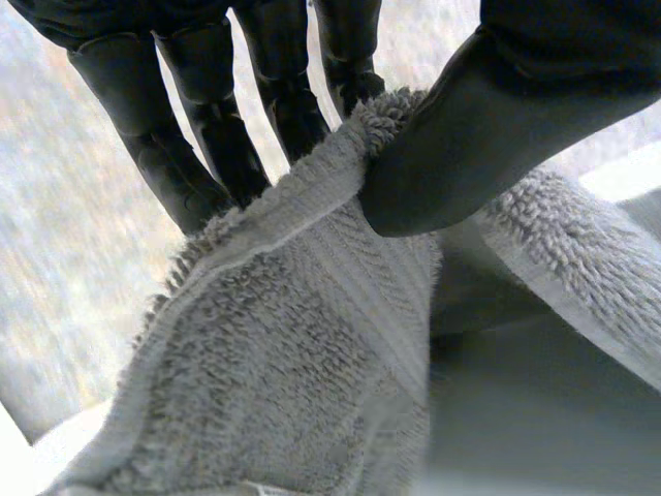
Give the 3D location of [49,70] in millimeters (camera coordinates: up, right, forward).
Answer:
(230, -359, 511)

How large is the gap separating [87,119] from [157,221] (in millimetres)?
158

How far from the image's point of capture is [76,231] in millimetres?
546

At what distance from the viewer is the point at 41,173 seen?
525 mm

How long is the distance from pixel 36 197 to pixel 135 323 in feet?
0.695

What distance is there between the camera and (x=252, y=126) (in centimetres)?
58.7

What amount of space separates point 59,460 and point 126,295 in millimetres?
213

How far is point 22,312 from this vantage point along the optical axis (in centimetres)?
54.3

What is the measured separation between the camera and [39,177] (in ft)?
1.723

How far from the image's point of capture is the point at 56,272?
1.793 feet

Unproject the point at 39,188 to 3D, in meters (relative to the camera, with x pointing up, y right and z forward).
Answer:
(0.083, -0.383, 0.527)

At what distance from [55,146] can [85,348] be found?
280 mm

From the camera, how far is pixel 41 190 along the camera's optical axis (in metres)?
0.528

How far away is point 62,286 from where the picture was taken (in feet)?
1.808

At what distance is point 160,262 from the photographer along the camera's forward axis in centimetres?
58.1

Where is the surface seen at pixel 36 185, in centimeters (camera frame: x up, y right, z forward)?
(8.6, -38.6, 52.5)

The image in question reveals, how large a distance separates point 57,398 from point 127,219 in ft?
0.902

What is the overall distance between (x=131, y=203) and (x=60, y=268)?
0.424ft
